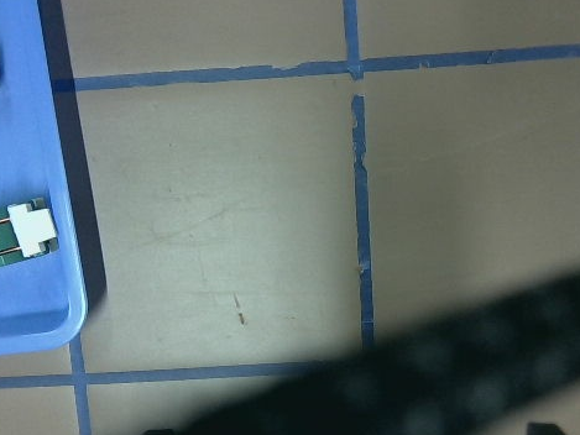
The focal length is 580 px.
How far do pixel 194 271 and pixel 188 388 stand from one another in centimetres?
10.0

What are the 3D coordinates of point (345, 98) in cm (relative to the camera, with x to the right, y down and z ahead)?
(4.1, -8.8, 42.6)

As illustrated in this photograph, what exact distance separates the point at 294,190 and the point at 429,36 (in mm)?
148

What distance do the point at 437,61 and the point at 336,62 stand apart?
7.2cm

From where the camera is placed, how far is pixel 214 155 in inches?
17.45

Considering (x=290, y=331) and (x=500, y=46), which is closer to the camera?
(x=500, y=46)

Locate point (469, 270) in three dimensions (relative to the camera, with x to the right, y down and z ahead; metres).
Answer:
(0.139, 0.041, 0.443)

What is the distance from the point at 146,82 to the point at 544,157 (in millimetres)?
299

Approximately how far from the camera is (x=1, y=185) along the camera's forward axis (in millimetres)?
455

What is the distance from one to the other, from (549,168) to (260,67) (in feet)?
0.74

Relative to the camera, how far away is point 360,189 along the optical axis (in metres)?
0.44

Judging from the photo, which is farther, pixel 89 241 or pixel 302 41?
pixel 89 241

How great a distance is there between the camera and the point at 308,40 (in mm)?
423

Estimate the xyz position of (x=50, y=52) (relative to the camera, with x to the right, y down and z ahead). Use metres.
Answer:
(-0.178, -0.122, 0.437)

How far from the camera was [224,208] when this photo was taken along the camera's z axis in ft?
1.48

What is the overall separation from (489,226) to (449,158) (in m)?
0.06

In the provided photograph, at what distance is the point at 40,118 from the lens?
43.1 cm

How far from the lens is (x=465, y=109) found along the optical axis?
41.8 cm

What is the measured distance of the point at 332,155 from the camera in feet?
1.43

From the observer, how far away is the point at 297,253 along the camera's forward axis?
1.488ft

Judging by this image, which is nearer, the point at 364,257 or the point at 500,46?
the point at 500,46
